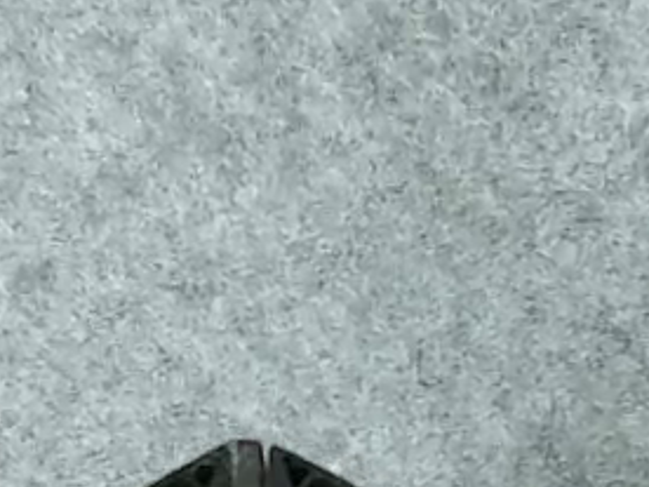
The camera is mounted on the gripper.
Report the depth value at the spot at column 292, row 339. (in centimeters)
About 20.6 centimeters
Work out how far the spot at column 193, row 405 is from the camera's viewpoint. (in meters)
About 0.208 meters
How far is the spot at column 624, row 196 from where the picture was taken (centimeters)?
About 19.8 centimeters
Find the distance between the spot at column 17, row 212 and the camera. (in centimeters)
About 21.3 centimeters
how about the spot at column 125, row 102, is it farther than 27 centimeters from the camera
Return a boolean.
False
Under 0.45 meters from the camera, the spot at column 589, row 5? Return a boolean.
True
